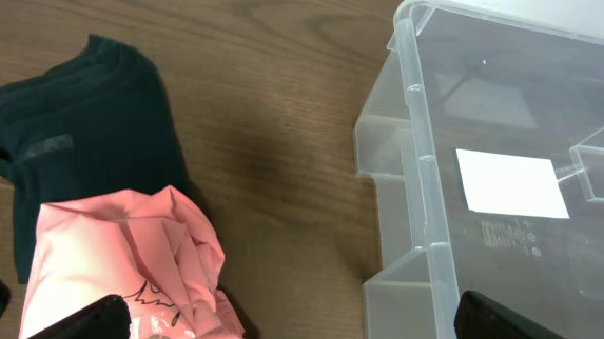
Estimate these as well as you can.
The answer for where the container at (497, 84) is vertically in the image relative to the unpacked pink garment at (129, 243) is up.
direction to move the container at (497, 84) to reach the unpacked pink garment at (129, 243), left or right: left
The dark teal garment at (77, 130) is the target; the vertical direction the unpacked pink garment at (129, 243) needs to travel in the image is up.
